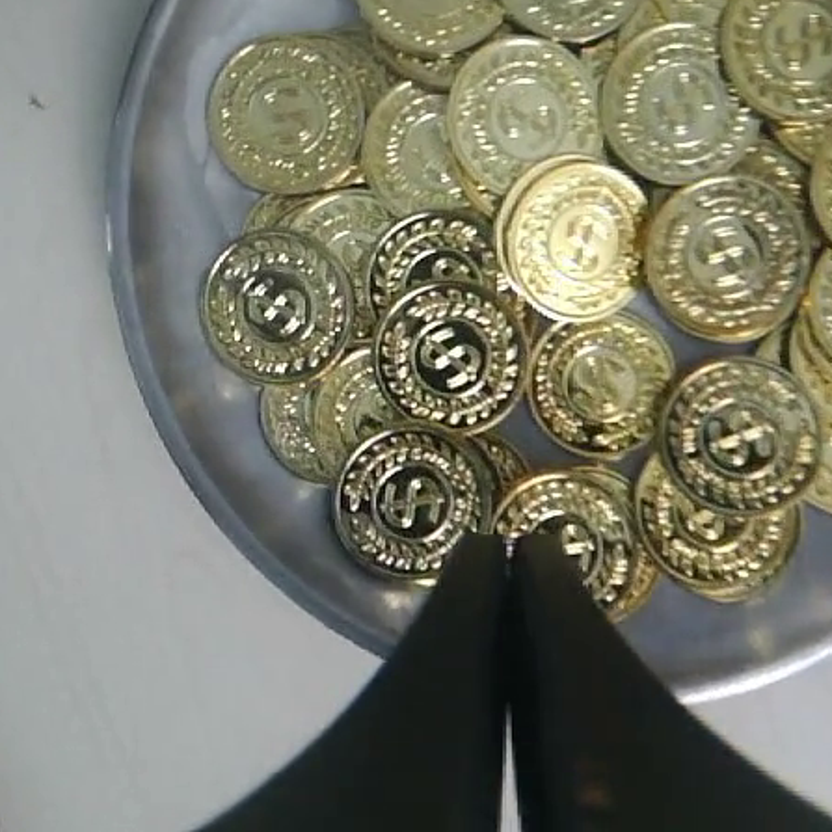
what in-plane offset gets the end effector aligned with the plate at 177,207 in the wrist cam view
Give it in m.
0.071 metres left / 0.032 metres up
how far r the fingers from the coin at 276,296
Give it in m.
~0.104 metres
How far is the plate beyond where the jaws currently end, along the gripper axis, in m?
~0.099 metres
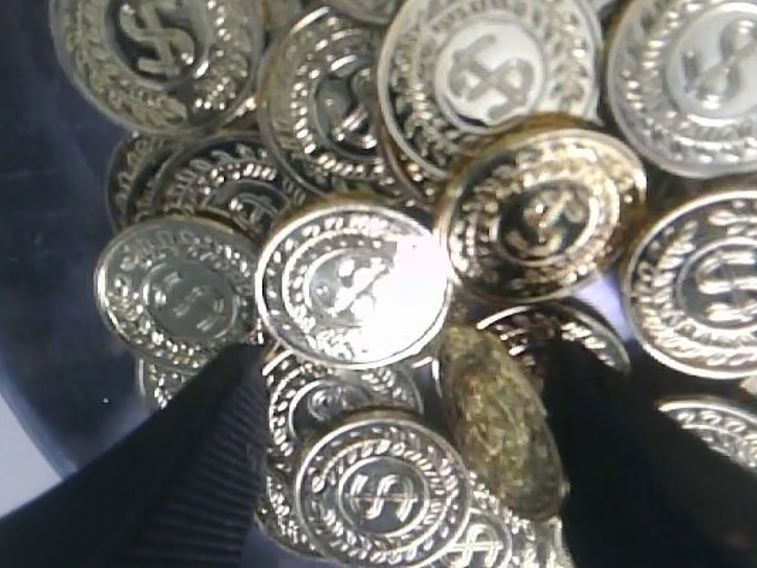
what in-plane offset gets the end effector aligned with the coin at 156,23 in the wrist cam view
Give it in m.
0.039 metres left / 0.061 metres up
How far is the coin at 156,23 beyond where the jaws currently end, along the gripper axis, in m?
~0.012 metres
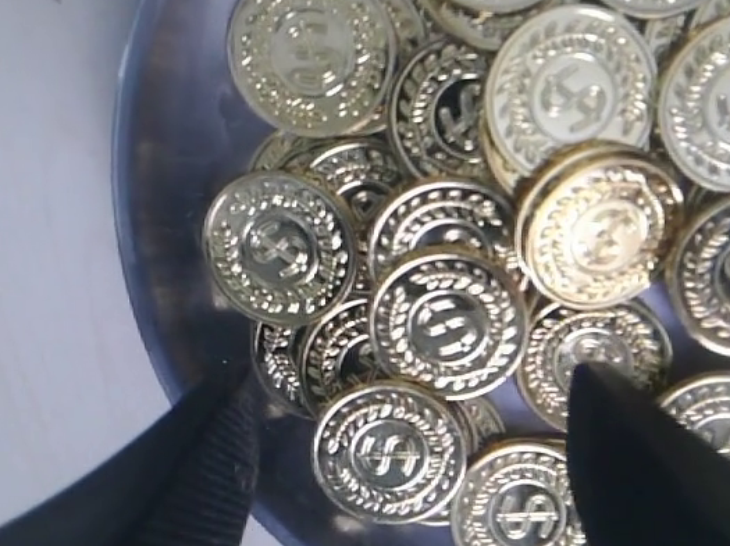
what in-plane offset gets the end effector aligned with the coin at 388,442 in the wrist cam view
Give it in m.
0.005 metres left / 0.025 metres down
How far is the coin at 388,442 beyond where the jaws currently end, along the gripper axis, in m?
~0.025 metres
